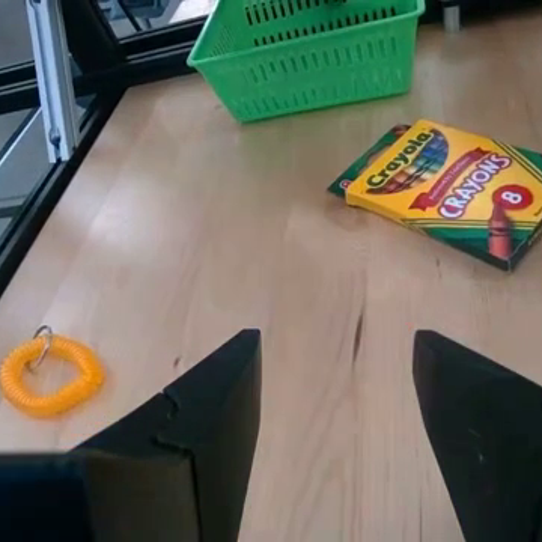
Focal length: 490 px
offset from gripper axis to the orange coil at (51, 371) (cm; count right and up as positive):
-13.8, -8.3
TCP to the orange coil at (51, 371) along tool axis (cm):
12.1
